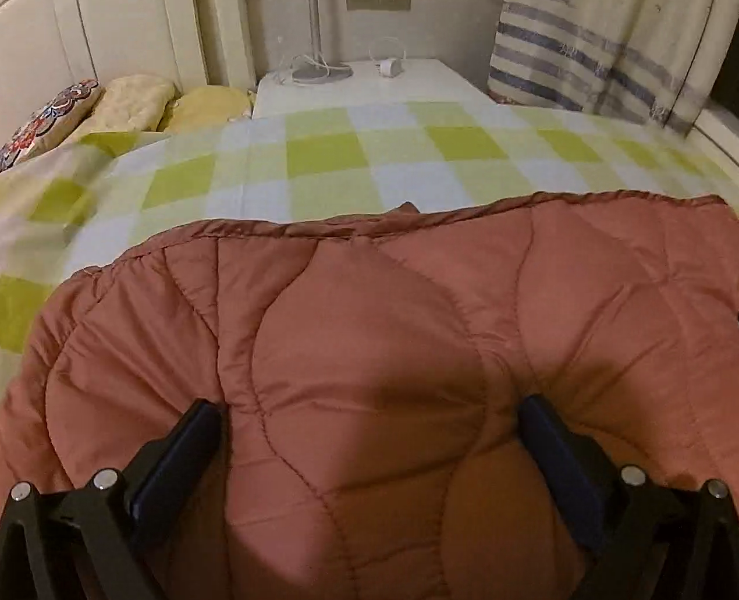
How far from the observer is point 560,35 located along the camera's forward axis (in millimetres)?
552

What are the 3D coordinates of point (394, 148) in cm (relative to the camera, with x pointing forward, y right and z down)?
(25.3, 1.9, -11.4)

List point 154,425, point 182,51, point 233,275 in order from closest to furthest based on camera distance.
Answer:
point 154,425 → point 233,275 → point 182,51

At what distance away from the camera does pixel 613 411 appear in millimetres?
106

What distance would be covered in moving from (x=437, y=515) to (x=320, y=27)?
104.9 cm

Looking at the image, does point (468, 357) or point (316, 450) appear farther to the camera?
point (468, 357)

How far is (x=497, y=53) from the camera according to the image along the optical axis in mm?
674

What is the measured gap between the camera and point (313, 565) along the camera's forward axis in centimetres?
7.7

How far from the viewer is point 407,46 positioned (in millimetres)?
844

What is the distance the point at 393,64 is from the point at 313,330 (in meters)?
0.829

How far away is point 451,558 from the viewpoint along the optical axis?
0.079 metres

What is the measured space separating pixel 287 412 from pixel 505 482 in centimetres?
7.3

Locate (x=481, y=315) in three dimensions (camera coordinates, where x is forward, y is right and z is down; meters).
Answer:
(0.138, 0.044, 0.006)

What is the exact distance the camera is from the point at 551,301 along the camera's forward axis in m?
0.137

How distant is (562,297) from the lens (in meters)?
0.137

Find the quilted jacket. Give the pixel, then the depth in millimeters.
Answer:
(370, 327), 131 millimeters

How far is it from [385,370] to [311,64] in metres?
0.946

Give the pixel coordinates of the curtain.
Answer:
(632, 7)

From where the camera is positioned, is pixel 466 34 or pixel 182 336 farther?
pixel 466 34
